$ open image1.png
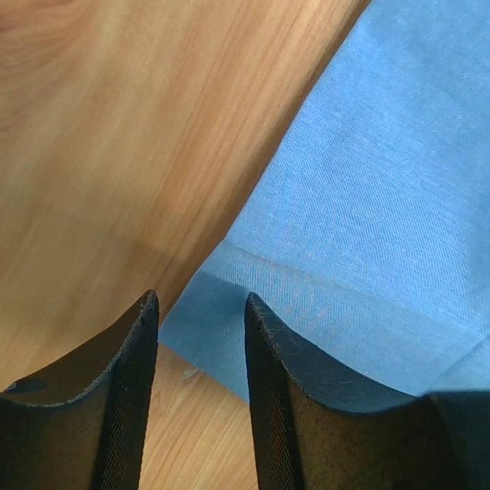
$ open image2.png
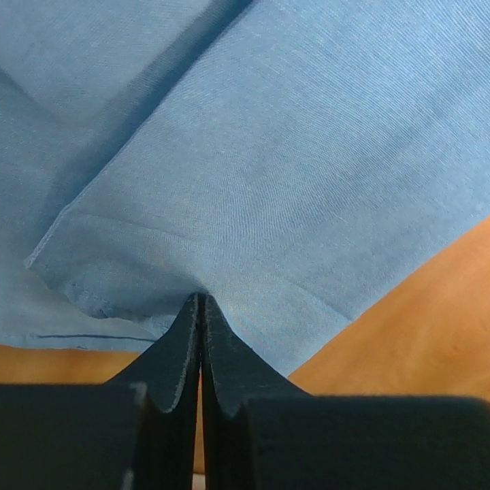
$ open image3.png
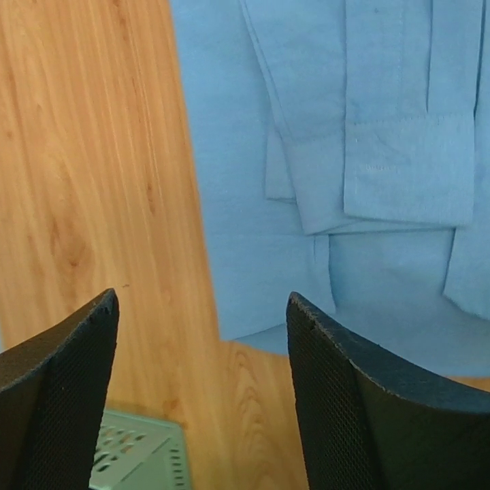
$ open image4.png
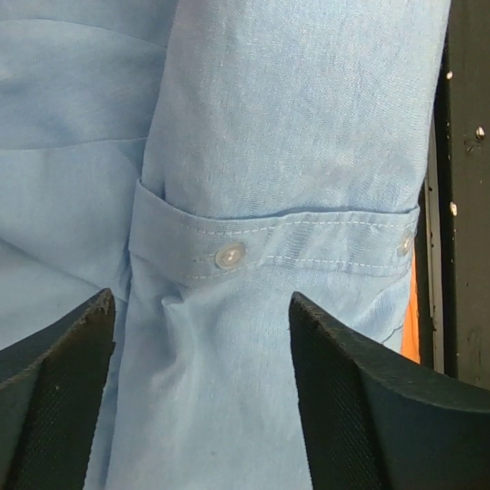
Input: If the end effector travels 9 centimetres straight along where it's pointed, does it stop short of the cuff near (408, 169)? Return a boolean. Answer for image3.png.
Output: true
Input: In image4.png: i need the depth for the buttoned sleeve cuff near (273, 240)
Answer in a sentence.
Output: From the lens, the buttoned sleeve cuff near (273, 240) is about 16.6 centimetres away.
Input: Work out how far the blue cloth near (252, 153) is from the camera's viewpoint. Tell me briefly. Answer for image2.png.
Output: The depth at the blue cloth near (252, 153) is 11.4 centimetres.
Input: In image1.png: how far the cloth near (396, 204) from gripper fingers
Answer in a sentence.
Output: From the end effector fingertips to the cloth near (396, 204) it is 7.3 centimetres.
